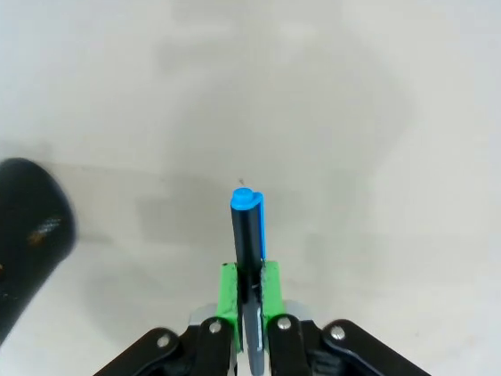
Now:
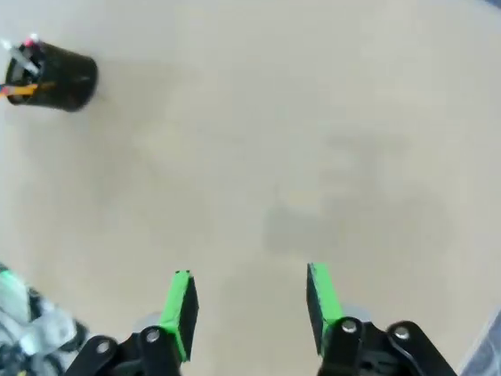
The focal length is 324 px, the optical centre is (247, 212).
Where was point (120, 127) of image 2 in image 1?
[162, 294]
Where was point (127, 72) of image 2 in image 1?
[142, 197]
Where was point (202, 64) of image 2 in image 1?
[322, 185]
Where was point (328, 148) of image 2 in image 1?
[484, 284]
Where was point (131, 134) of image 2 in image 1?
[189, 304]
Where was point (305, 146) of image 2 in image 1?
[462, 288]
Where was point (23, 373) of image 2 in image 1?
out of view
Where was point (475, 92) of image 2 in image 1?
out of view
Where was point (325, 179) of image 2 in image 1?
[471, 313]
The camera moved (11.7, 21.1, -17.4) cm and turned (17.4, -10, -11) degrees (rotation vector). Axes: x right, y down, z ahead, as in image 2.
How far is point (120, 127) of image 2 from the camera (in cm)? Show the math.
Match in image 1: (162, 294)
Lens distortion: too large to triangulate
Depth ≈ 36.6 cm
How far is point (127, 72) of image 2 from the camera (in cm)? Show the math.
Match in image 1: (142, 197)
Lens distortion: too large to triangulate
Depth ≈ 35.6 cm
